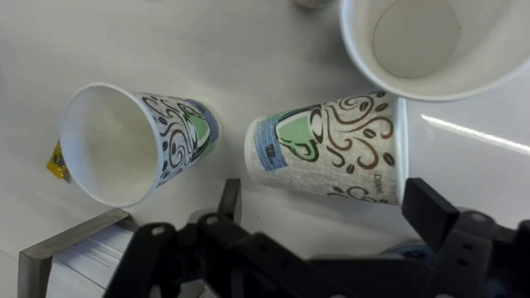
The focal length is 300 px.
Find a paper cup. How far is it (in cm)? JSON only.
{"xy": [137, 135], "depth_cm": 27.6}
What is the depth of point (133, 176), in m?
0.261
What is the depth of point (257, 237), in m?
0.097
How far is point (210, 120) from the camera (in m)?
0.287
